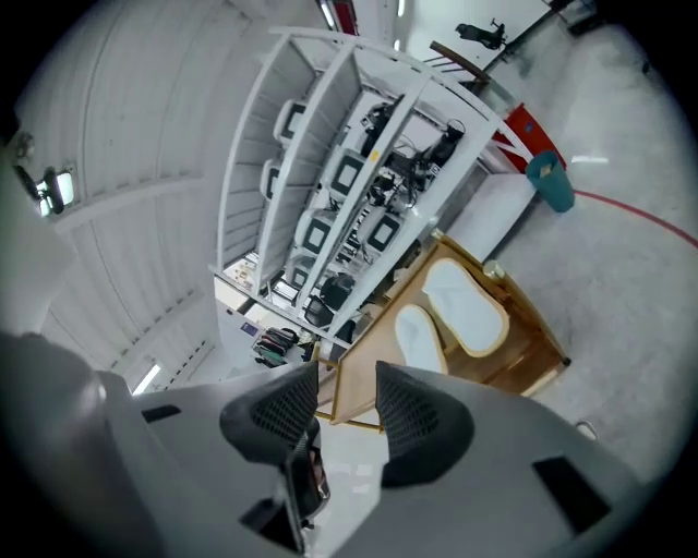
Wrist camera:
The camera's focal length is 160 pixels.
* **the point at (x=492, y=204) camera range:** 34in
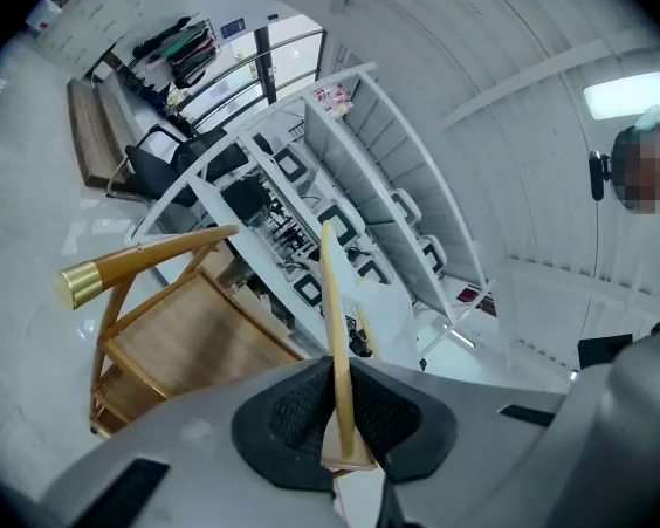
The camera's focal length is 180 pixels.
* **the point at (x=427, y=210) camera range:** 53in
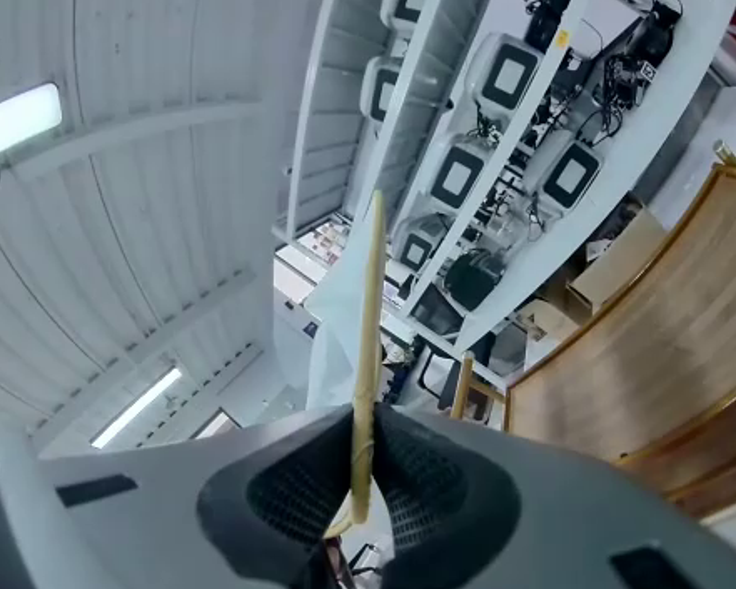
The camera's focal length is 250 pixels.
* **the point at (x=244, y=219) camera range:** 94in
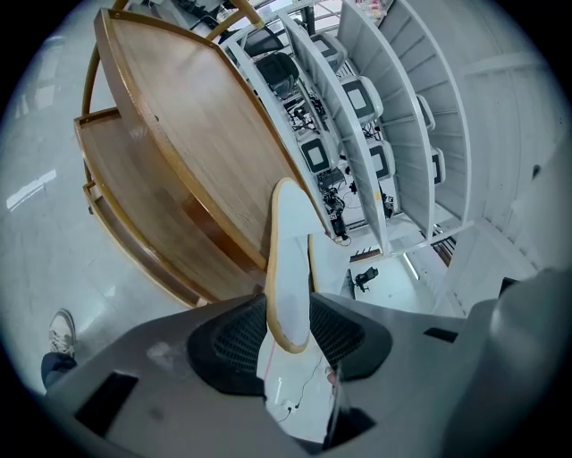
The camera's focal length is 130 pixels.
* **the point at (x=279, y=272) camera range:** 5in
